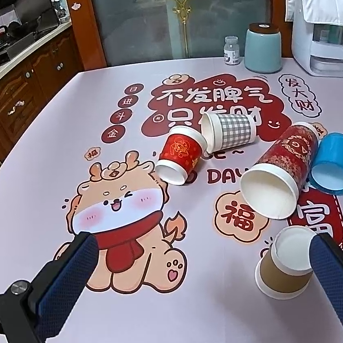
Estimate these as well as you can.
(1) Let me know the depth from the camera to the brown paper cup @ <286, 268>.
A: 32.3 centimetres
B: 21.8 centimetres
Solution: B
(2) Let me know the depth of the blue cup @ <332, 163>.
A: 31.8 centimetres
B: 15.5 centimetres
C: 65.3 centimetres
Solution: A
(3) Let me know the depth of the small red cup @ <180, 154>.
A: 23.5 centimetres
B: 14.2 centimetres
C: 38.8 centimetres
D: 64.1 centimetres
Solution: C
